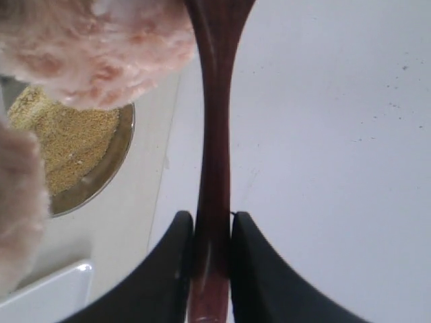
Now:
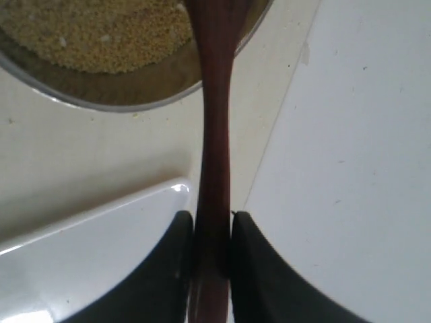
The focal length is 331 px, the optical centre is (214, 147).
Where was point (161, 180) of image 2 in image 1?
[70, 263]
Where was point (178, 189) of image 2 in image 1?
[83, 268]
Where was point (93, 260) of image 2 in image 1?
out of view
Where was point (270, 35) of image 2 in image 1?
[139, 156]
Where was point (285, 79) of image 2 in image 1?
[156, 179]
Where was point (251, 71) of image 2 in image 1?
[130, 179]
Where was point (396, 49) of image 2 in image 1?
hidden
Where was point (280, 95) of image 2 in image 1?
[155, 190]
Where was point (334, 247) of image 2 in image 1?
hidden
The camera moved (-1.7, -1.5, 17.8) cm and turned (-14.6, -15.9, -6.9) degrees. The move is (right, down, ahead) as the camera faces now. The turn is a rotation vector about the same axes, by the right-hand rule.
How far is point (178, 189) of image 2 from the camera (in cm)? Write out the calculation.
Match in image 1: (83, 268)
Lens distortion: small
Corrected for the turn = (83, 268) rotated by (14.6, 15.9, 6.9) degrees = (178, 164)
Parallax in y = 164 - 189 = -25 px
Pixels from centre = 164 - 147 = 17 px
Depth = (focal length * move down - pixels from centre * move ahead) / parallax = (331 * (-1.5) - 17 * 17.8) / (-25) = (-496.5 - 302.6) / (-25) = -799.1 / (-25) = 32.0 cm
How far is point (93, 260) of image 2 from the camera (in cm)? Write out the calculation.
Match in image 1: out of view, so can't triangulate
Depth by eye: about 29.5 cm
